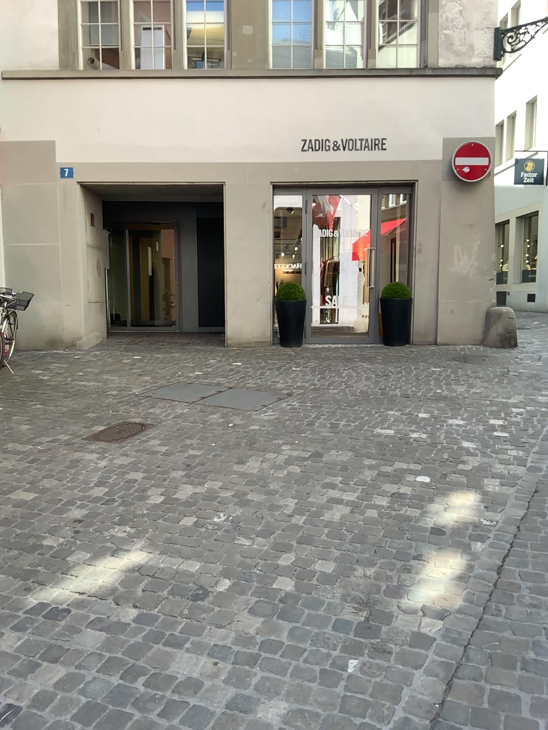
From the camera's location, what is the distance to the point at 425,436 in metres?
4.51

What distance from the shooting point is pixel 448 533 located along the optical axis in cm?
300

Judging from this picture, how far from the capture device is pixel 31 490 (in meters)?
3.63

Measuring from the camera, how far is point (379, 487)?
3.57 metres

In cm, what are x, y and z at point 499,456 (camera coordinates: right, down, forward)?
(150, 62, 405)

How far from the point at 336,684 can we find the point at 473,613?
67 centimetres

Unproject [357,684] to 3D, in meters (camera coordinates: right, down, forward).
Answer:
(0.26, 1.04, 1.97)

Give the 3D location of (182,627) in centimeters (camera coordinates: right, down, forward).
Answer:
(-35, 100, 228)

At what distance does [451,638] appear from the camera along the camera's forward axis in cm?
218

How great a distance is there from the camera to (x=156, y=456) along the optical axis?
165 inches

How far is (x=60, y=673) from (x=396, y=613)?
1234 millimetres

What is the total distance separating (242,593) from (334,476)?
1383mm

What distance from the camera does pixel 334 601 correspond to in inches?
95.5

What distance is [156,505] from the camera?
340 cm

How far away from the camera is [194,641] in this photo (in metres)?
2.20

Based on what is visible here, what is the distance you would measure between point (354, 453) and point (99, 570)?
201 cm

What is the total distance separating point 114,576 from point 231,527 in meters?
0.66
